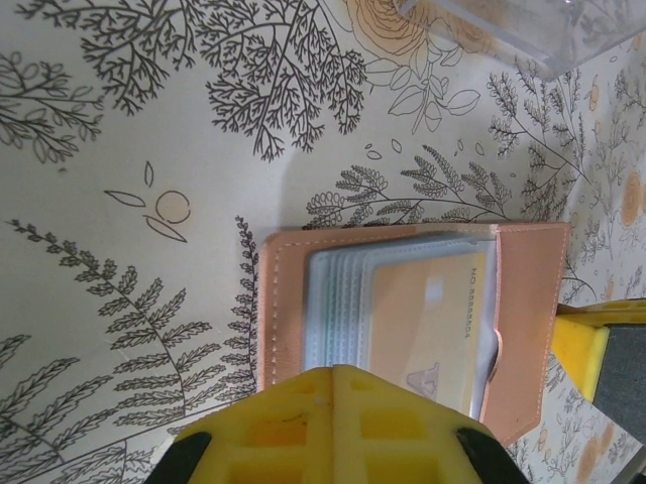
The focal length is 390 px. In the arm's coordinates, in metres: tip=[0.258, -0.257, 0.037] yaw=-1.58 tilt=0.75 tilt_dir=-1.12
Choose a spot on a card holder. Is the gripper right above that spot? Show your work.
Card holder: at (530, 249)
Going straight down, the gripper lands at: (301, 366)
Gap right in the picture ≈ 0.104 m
Gap up in the picture ≈ 0.021 m
Picture right, in the arm's axes = (cos(yaw), sin(yaw)) = (cos(-1.58), sin(-1.58)) = (-0.009, -1.000)
Picture up, in the arm's axes = (-sin(yaw), cos(yaw)) = (1.000, -0.009)
Move = gap right * picture right + gap up * picture up = 0.104 * (-0.009, -1.000) + 0.021 * (1.000, -0.009) = (0.020, -0.104) m
Goal = tip + move = (0.258, -0.257) + (0.020, -0.104) = (0.278, -0.361) m
Length of the move = sqrt(0.020^2 + (-0.104)^2) = 0.106 m
Lined up (within 0.02 m)? 0.106 >= 0.02, so no
